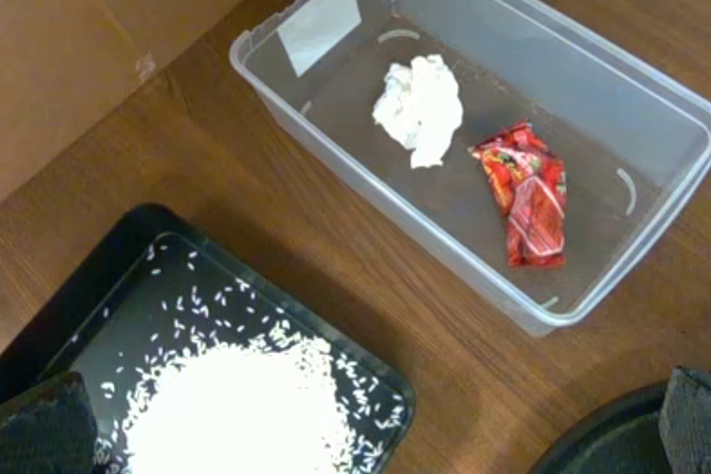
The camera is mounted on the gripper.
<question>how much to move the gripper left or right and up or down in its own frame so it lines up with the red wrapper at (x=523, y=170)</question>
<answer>The sideways and vertical offset from the gripper's axis to the red wrapper at (x=523, y=170) is 0.11m right and 0.11m down.</answer>
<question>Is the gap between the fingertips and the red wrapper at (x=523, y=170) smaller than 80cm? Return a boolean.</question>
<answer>True</answer>
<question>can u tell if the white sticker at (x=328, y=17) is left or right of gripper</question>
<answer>Relative to my fingers, the white sticker at (x=328, y=17) is on my left.</answer>
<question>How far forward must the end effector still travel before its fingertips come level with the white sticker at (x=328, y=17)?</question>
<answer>The forward distance from the fingertips along the gripper's axis to the white sticker at (x=328, y=17) is 0.44m.</answer>
